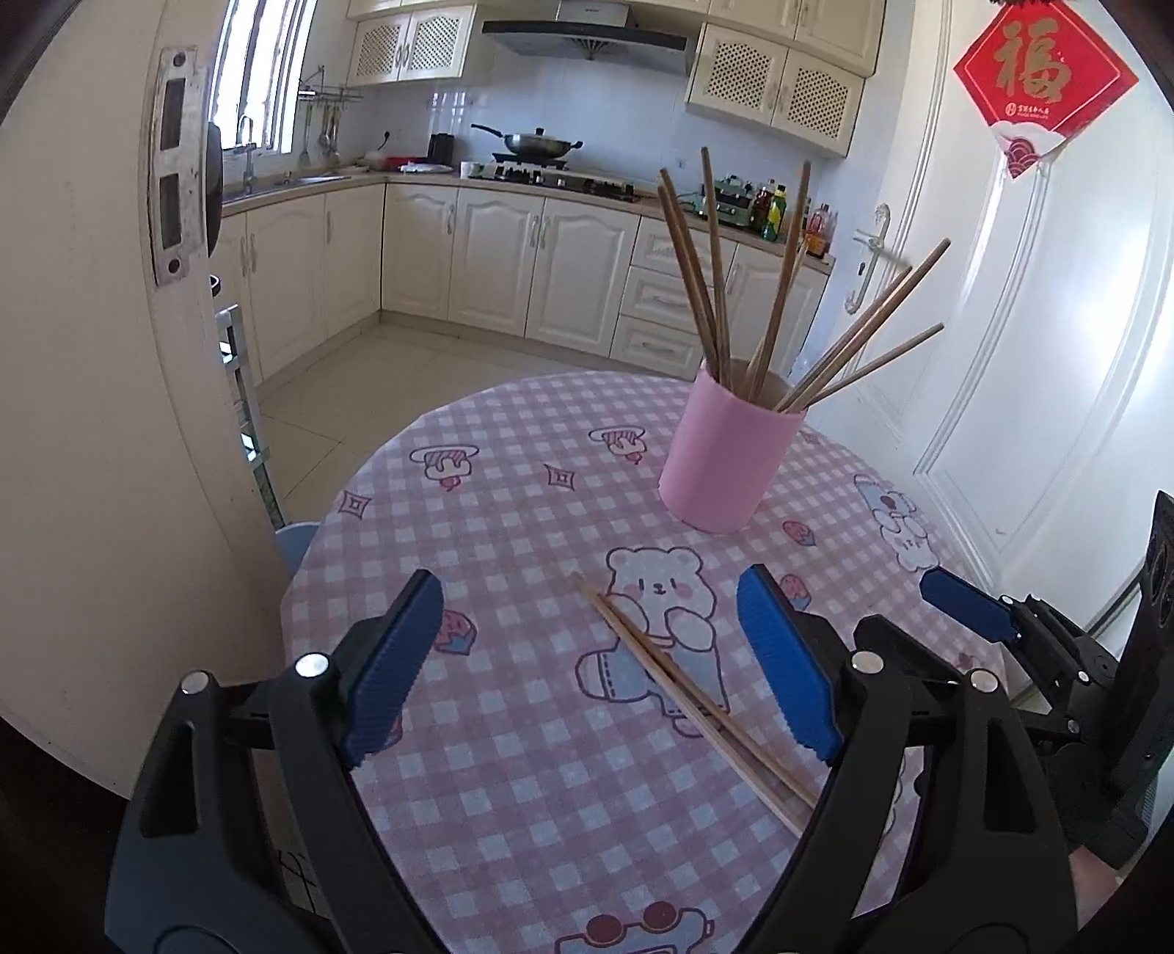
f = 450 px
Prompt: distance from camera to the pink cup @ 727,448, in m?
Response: I'd say 0.282 meters.

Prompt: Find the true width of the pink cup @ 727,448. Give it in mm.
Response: Around 77 millimeters across.

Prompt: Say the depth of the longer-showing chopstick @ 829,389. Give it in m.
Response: The longer-showing chopstick @ 829,389 sits about 0.262 meters away.

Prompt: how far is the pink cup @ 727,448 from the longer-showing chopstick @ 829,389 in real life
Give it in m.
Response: Roughly 0.079 meters in a straight line.

